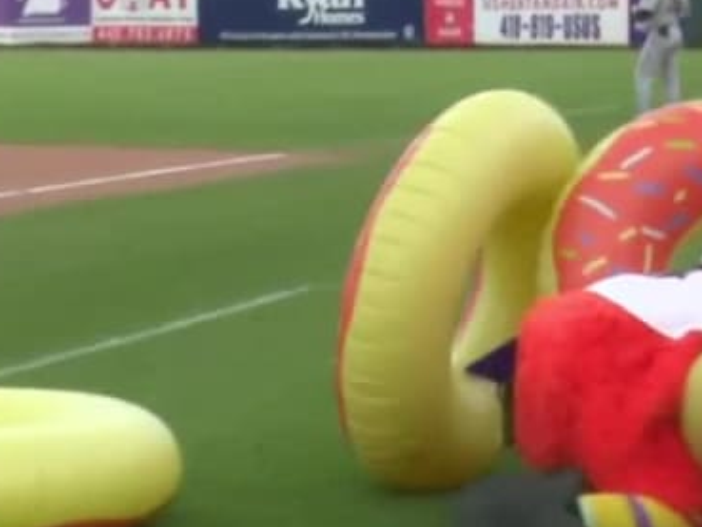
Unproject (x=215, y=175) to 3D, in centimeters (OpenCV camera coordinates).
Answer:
(-108, -70, 1958)

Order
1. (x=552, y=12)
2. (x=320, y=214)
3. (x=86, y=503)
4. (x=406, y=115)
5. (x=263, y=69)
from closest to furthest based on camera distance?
(x=86, y=503) < (x=320, y=214) < (x=406, y=115) < (x=263, y=69) < (x=552, y=12)

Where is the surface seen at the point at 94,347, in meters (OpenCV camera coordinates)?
(-1.14, 0.37, 10.84)

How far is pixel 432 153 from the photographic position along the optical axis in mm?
7590

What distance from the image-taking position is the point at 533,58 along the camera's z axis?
45.1m

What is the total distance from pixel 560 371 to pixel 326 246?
7.96 m

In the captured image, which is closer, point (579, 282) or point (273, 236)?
point (579, 282)

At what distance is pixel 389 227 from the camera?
7393 mm

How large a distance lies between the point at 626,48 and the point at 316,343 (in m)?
39.4

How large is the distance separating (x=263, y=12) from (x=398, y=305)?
4647 cm

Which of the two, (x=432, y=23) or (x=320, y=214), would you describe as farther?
(x=432, y=23)

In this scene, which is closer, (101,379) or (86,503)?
(86,503)

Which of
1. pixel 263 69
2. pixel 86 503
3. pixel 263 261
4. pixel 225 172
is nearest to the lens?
pixel 86 503

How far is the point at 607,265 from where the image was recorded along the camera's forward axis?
25.8 ft

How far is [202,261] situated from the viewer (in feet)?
45.9

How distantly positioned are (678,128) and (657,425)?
1.78 metres

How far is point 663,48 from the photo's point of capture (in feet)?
81.4

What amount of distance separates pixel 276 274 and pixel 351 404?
235 inches

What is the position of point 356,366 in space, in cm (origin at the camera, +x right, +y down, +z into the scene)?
(2, 31, 743)

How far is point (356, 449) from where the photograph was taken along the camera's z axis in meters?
7.62

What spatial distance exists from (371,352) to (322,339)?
12.0 feet

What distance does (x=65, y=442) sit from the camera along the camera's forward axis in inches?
274

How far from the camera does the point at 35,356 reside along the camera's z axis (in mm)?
10604
